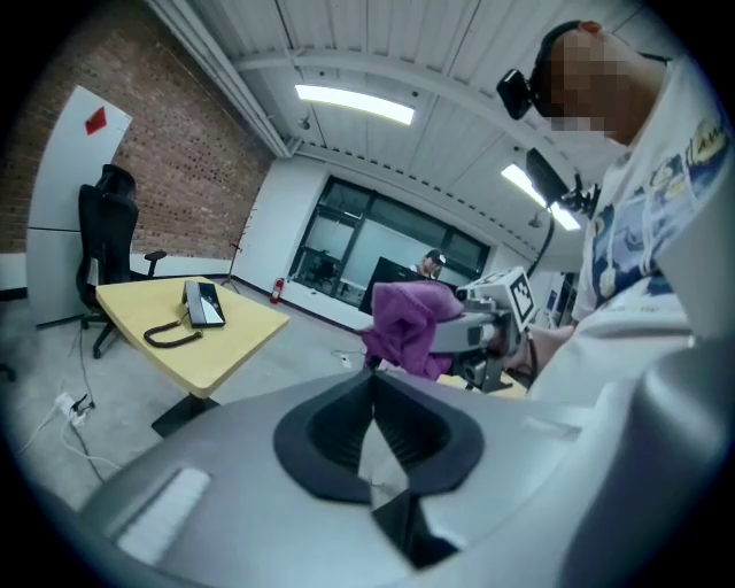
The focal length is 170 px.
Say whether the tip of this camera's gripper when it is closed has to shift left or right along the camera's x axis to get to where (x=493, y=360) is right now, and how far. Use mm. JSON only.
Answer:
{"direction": "right", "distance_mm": 133}

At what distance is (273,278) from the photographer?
9.082 feet

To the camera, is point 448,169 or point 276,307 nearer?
point 448,169

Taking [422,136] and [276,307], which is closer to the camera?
[422,136]

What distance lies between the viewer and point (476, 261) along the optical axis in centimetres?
316.7

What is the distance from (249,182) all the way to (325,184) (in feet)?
4.340

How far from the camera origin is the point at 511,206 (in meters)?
2.019

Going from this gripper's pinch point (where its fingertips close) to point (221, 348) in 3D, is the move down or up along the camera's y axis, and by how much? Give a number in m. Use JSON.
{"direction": "down", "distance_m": 0.108}

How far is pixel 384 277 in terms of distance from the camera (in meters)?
1.267

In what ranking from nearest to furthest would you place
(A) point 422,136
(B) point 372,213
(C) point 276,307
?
(A) point 422,136 < (C) point 276,307 < (B) point 372,213

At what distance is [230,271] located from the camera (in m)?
2.112

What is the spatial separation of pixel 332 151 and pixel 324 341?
3.078 m

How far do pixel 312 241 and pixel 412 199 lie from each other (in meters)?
1.924

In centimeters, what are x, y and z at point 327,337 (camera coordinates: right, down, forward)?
(-58.4, 68.0, 233.5)

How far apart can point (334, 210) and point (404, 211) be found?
1291 mm

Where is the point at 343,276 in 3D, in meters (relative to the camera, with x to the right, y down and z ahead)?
(-0.462, -0.219, 3.079)

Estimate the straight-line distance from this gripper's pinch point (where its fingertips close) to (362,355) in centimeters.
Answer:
225.0

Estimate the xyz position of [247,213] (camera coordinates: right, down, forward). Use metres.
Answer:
(-2.148, -1.326, 2.547)

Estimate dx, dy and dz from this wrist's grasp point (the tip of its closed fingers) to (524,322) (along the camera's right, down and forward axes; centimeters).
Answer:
(17.1, -1.4, 5.1)

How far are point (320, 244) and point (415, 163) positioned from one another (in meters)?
2.040

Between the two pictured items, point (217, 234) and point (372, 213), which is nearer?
point (217, 234)

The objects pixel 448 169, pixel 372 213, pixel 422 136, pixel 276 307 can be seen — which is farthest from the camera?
pixel 372 213

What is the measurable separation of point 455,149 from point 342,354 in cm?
279.8

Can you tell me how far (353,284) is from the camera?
3.060 m

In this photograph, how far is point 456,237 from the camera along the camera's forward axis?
310.8 cm

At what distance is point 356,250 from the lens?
305.6 cm

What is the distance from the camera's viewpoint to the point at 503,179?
163.6cm
